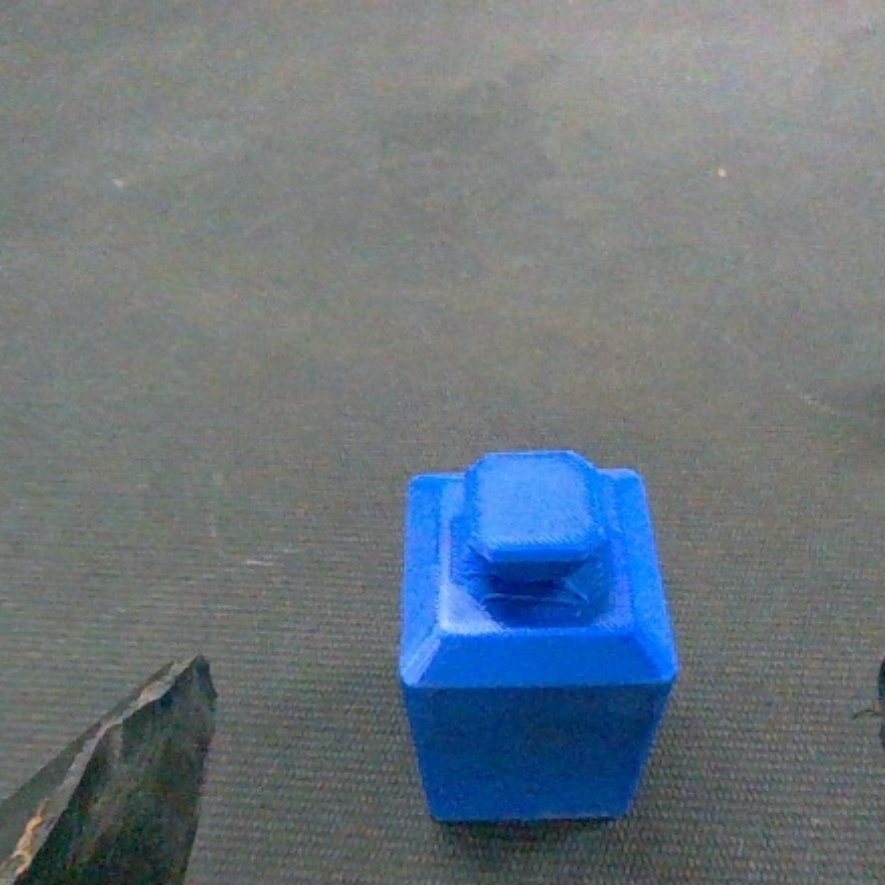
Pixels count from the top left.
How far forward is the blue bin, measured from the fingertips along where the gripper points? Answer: 1.0 inches
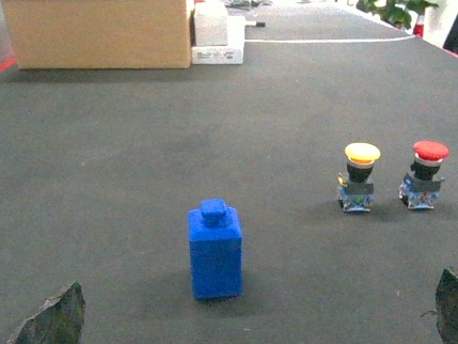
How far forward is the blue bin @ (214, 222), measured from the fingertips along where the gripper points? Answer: 9.4 inches
